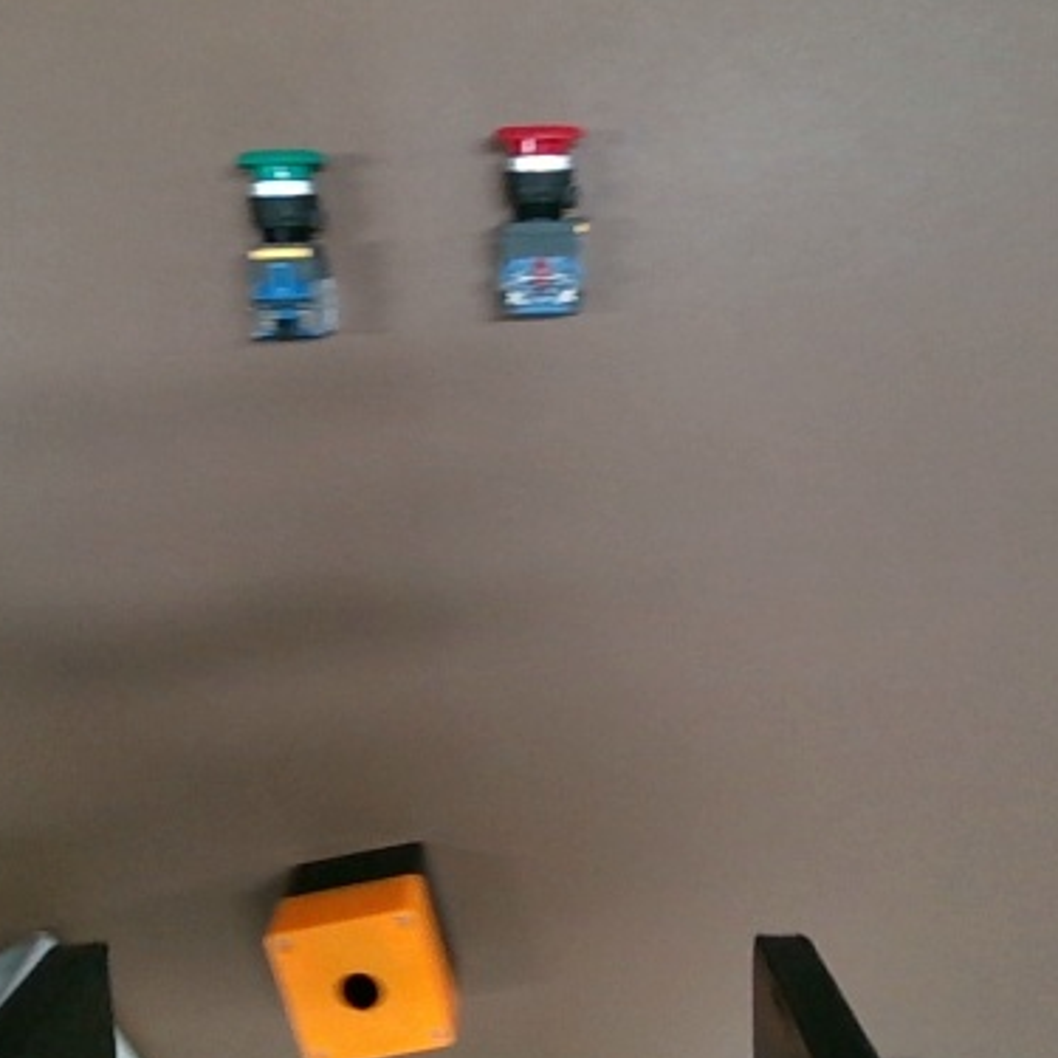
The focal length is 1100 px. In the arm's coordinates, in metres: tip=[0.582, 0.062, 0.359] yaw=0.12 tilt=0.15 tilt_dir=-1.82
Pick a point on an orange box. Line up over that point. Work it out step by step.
Orange box: pixel (359, 952)
Where the gripper would land: (517, 490)
Gap right in the image ≈ -0.075 m
Gap up in the image ≈ -0.210 m
Image right, in the arm's axes = (cos(yaw), sin(yaw)) = (cos(0.12), sin(0.12)) = (0.993, 0.120)
Image up, in the arm's axes = (-sin(yaw), cos(yaw)) = (-0.120, 0.993)
Move = gap right × image right + gap up × image up = -0.075 × (0.993, 0.120) + (-0.210) × (-0.120, 0.993) = (-0.049, -0.218) m
New position = tip + move = (0.582, 0.062) + (-0.049, -0.218) = (0.533, -0.156) m
Length of the move = √((-0.049)² + (-0.218)²) = 0.223 m
Lined up before the move (within 0.02 m)? 0.223 ≥ 0.02, so no
